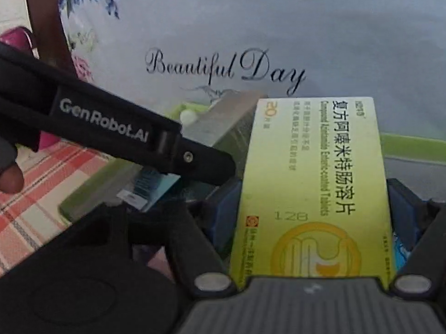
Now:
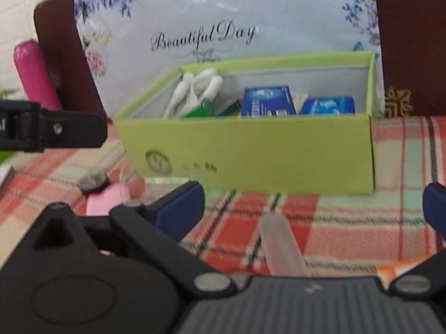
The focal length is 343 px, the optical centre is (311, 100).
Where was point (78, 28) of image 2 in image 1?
[62, 22]
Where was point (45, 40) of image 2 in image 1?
[37, 30]
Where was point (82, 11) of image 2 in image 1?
[66, 1]
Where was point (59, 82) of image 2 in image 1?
hidden
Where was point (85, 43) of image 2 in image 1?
[70, 44]
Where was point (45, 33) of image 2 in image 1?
[36, 20]
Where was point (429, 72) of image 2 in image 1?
out of view
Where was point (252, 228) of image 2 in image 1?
out of view
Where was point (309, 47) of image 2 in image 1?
[396, 120]
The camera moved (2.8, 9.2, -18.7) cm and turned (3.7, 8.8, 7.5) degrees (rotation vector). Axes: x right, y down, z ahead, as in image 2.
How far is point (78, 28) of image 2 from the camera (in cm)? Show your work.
In image 1: (62, 22)
Lens distortion: too large to triangulate
Depth by eye ≈ 48.1 cm
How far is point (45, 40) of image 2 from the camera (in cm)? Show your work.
In image 1: (37, 30)
Lens distortion: too large to triangulate
Depth by eye ≈ 52.5 cm
